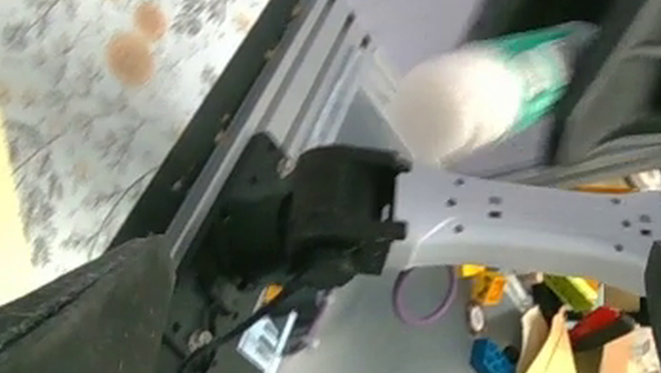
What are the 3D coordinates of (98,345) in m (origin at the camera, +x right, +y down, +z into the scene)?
(-0.032, 0.022, 0.120)

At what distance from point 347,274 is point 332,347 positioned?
184mm

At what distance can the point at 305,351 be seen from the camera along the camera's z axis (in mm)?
673

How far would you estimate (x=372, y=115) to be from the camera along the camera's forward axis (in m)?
0.828

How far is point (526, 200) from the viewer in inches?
21.23

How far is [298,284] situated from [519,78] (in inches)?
16.61

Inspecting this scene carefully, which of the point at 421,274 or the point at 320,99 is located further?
the point at 421,274

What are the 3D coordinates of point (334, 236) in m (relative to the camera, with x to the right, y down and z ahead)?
(0.004, 0.031, 0.520)

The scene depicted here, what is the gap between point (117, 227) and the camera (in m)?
0.554

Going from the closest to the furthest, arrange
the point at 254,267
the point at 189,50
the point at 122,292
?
1. the point at 122,292
2. the point at 254,267
3. the point at 189,50

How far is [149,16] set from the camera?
616 mm

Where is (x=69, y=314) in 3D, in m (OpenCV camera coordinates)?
(-0.033, 0.017, 0.111)

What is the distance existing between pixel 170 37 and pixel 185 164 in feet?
0.323

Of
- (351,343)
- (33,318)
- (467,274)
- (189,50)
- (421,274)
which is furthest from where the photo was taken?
(467,274)

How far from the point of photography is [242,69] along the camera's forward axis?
0.696 metres

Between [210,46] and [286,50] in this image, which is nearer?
[210,46]

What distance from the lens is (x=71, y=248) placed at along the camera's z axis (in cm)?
52.5

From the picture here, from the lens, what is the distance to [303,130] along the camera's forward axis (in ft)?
2.402

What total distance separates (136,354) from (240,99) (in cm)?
56.0

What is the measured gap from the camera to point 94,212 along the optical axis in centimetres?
54.4

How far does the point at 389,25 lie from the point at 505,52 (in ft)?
2.319

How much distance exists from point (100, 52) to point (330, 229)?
0.666ft

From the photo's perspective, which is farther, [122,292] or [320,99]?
[320,99]
